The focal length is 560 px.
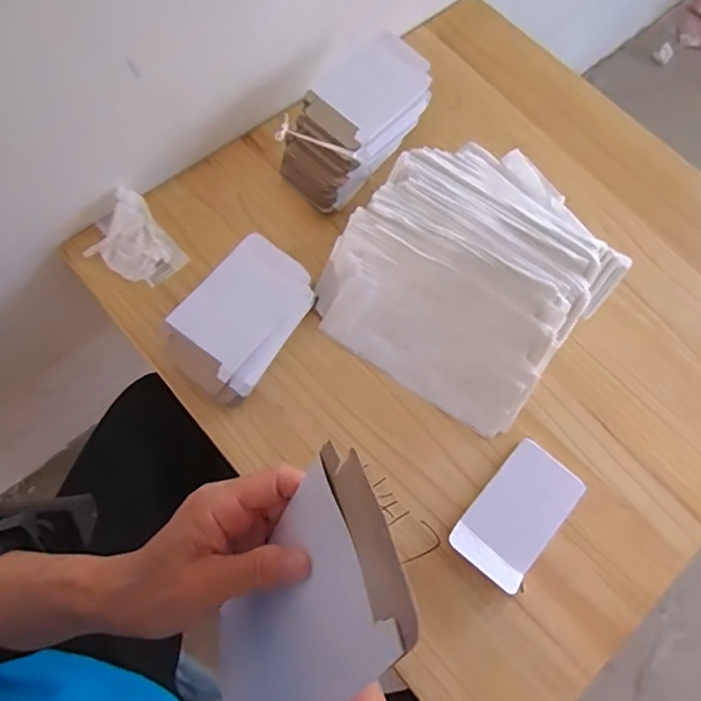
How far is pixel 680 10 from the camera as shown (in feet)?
4.853

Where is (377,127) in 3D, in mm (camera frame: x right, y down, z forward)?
(34, -276, 694)

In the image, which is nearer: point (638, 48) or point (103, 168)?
point (103, 168)

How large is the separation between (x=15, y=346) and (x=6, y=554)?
1.918ft

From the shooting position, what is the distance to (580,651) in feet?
1.809

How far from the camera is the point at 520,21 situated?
3.648ft

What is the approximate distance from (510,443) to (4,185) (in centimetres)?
62.9

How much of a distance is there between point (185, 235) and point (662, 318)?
614mm

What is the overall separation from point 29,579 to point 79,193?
518 mm

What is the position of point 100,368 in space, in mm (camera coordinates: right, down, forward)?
(-425, 31, 954)

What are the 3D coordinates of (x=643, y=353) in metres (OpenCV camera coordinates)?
(0.351, 0.003, 0.673)

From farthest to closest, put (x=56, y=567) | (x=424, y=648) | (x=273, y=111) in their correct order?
1. (x=273, y=111)
2. (x=424, y=648)
3. (x=56, y=567)

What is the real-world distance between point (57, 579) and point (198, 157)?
60.3cm

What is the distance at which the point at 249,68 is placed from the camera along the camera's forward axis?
2.410 feet

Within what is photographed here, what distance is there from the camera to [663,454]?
0.629 m

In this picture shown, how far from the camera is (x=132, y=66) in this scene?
606mm

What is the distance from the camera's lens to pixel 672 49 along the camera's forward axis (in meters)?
1.417

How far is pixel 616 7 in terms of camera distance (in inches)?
49.41

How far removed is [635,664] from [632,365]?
61.0 cm

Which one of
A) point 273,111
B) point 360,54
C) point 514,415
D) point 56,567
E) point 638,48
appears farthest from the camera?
point 638,48

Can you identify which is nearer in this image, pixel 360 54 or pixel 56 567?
pixel 56 567

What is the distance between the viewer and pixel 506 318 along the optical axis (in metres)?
0.634

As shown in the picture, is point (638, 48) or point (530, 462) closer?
point (530, 462)
